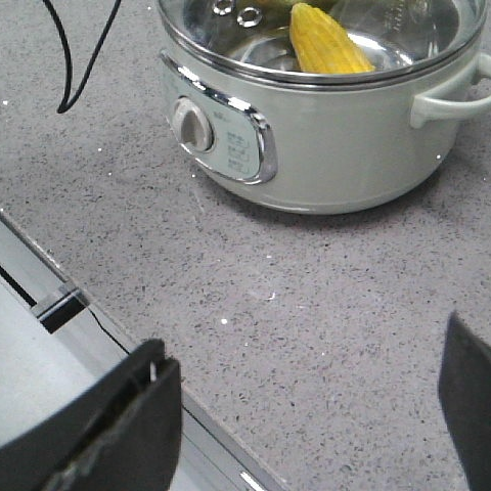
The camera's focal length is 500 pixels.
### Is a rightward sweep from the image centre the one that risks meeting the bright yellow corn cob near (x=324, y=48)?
yes

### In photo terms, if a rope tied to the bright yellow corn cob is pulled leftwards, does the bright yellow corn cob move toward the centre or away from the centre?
toward the centre

